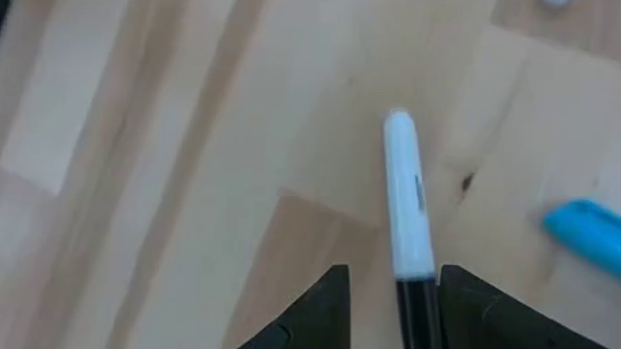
Pixel (206, 273) or pixel (600, 153), which one's closer?
(A) pixel (206, 273)
(B) pixel (600, 153)
B
What's the additional depth of pixel (73, 206) compared with pixel (439, 188)?
(A) 1.6 inches
(B) 2.4 inches
A
How far does the camera sit from pixel (583, 233)?
(A) 4.2 inches
(B) 6.2 inches
(C) 9.1 inches
A
Estimate depth: pixel (183, 345).
(A) 6.0 inches
(B) 19.5 inches
(C) 8.9 inches
(D) 13.2 inches
A
Checking: how far is pixel (206, 273) from pixel (583, 233)?
(A) 13.6 inches
(B) 4.6 inches
(C) 2.7 inches
(D) 7.9 inches
B
